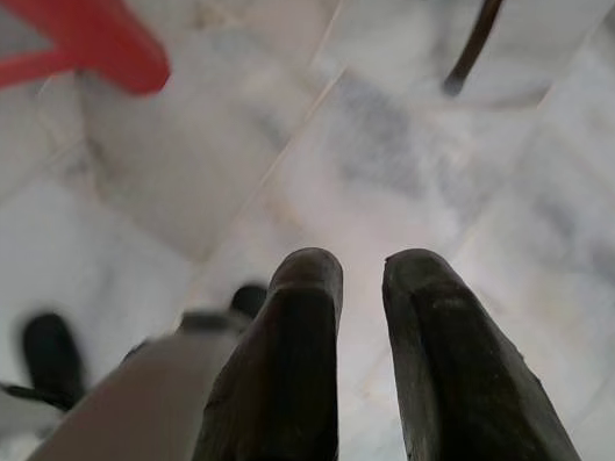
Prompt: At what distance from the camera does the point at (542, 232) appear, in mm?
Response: 625 millimetres

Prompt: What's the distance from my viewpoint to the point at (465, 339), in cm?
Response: 6.3 centimetres

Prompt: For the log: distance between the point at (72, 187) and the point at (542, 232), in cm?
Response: 63.9 centimetres

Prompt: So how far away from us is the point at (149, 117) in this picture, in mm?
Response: 630 millimetres

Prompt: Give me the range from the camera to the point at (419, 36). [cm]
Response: 61.4 centimetres

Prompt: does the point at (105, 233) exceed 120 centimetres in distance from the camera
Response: no

